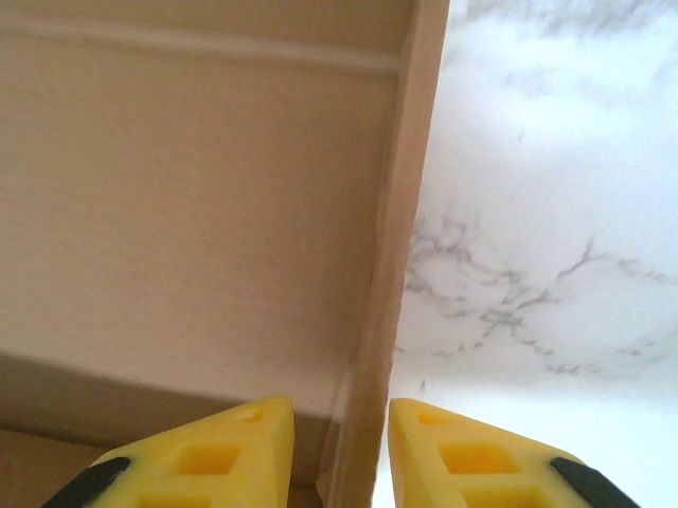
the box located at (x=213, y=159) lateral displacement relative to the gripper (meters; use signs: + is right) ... -0.050
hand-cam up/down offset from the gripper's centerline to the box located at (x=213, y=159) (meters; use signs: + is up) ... 0.039
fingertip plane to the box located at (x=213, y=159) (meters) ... 0.091
